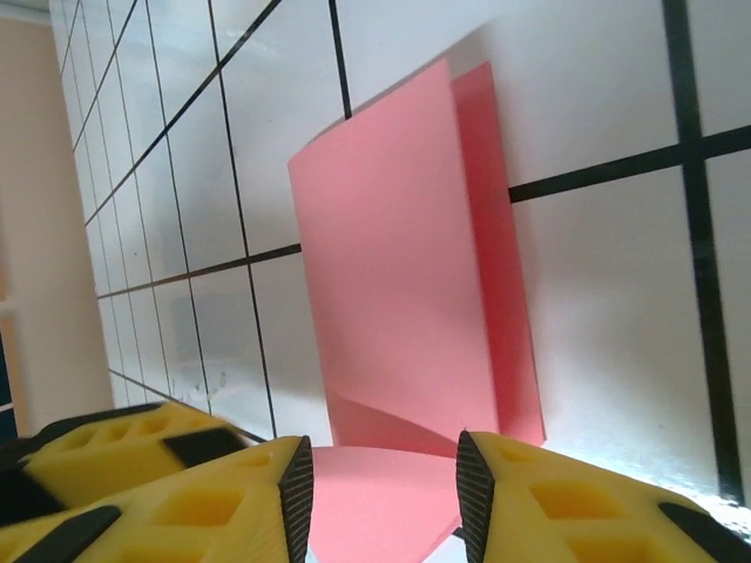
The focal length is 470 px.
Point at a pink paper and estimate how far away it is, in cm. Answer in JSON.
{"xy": [415, 372], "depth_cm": 14.7}
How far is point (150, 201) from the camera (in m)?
0.366
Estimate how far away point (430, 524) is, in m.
0.150
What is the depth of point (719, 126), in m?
0.082
